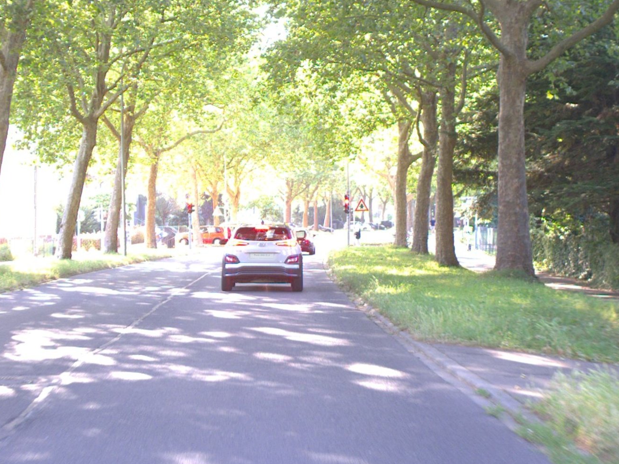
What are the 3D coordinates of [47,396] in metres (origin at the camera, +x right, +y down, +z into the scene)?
(-2.42, 1.52, 14.86)

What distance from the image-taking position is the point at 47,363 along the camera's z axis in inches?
724

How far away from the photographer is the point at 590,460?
10.6 metres

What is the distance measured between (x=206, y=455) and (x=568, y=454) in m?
2.41

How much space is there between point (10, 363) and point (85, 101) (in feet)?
139

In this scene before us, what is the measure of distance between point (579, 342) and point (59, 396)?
8375mm

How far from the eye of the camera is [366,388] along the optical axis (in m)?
15.8

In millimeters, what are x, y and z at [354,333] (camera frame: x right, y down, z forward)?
(677, 1530, 24420)

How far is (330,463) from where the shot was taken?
10.5 metres

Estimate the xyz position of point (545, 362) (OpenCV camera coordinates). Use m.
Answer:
(2.82, 1.56, 19.47)

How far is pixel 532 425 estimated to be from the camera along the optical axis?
12.2 metres

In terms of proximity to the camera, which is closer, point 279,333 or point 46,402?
point 46,402

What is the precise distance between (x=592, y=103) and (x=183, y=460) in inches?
1667

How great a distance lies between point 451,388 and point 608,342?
17.8ft

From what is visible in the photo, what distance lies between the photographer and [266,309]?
1223 inches

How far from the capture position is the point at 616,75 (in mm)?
46152

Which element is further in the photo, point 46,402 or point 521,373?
point 521,373

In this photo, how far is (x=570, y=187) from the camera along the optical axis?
53156mm

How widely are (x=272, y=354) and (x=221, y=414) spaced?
664 centimetres

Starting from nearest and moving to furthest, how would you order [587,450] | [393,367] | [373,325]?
[587,450] < [393,367] < [373,325]

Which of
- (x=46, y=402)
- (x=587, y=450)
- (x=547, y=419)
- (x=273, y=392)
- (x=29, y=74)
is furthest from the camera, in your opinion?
(x=29, y=74)

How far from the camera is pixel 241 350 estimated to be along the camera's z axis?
20.5 metres

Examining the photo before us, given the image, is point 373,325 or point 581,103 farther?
point 581,103
